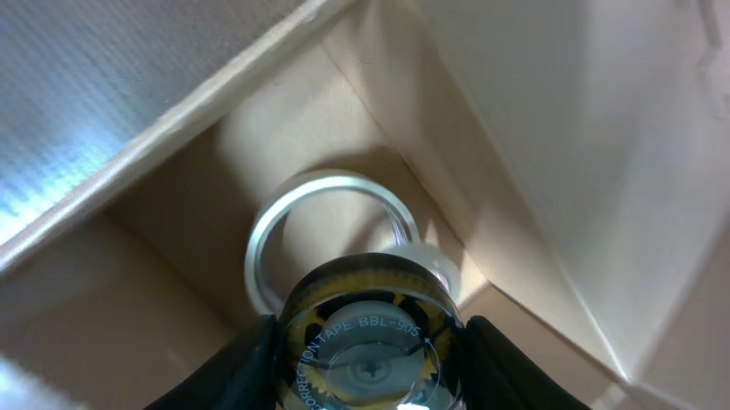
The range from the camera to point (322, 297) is 80 millimetres.
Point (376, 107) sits 187 millimetres from the camera.
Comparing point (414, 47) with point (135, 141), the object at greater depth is point (414, 47).
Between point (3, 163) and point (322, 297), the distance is 169 millimetres.
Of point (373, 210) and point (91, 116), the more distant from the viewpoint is point (373, 210).
